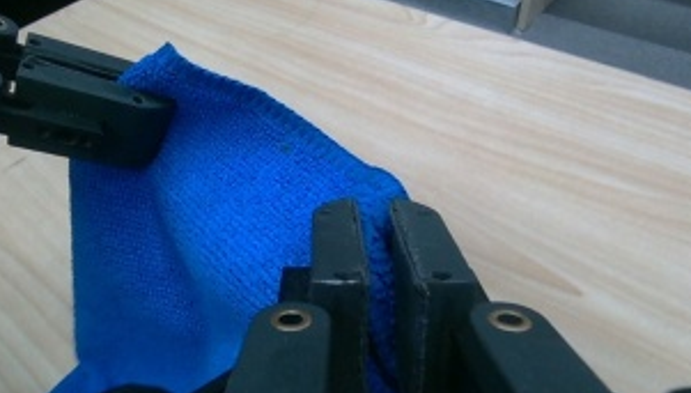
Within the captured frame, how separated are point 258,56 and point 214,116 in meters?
0.261

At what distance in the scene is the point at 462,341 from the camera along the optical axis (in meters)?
0.071

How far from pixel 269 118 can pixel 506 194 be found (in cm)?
18.2

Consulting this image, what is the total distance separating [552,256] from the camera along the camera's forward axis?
0.815ft

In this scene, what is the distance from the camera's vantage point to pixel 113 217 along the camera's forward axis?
0.154 metres

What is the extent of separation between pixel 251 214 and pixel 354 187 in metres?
0.025

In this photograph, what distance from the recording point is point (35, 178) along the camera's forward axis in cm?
30.5

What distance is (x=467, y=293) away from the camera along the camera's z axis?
75 millimetres

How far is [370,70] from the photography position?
14.33 inches

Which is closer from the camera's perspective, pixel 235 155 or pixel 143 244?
pixel 235 155

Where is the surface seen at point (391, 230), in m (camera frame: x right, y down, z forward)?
(0.009, 0.007, 0.097)

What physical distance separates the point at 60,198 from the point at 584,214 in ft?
0.973

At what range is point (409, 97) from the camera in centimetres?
34.0

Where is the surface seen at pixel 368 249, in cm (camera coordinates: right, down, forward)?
(0.4, 1.0, 9.6)

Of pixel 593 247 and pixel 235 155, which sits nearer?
pixel 235 155

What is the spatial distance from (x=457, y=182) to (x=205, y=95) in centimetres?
17.9

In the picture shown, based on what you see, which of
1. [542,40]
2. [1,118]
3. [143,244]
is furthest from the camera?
[542,40]

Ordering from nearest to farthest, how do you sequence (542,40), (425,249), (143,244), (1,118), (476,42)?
(425,249)
(1,118)
(143,244)
(476,42)
(542,40)

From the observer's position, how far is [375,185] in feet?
0.374

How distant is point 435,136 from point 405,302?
0.241m

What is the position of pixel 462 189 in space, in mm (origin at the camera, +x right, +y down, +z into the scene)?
(65, -4, 281)

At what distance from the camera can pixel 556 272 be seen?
24.2 centimetres

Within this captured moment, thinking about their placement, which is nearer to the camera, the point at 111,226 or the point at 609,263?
the point at 111,226
